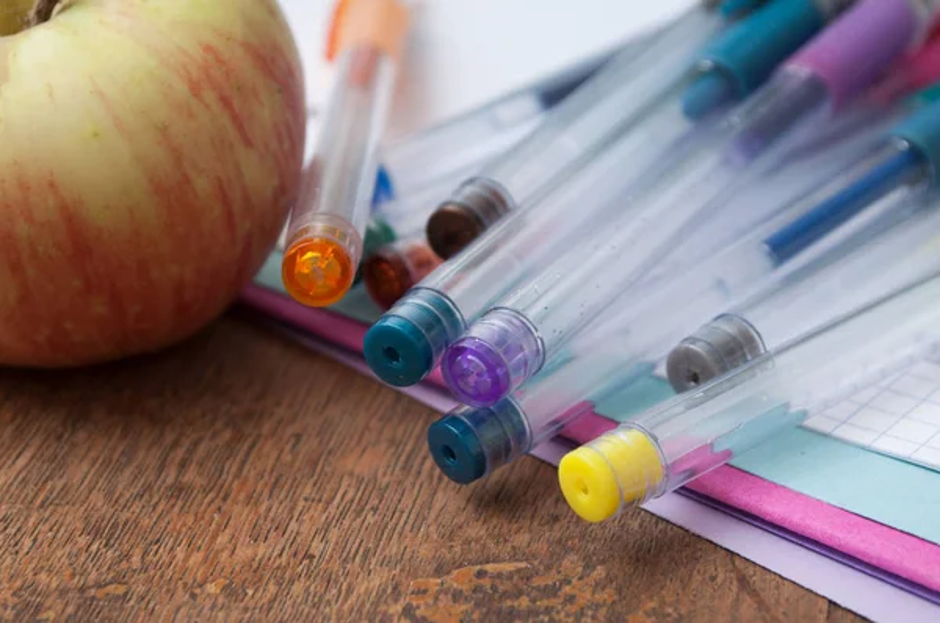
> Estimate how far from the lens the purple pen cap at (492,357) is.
7 inches
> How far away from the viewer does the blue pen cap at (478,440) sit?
7 inches
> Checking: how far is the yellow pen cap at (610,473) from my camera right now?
6 inches
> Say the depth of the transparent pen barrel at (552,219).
8 inches
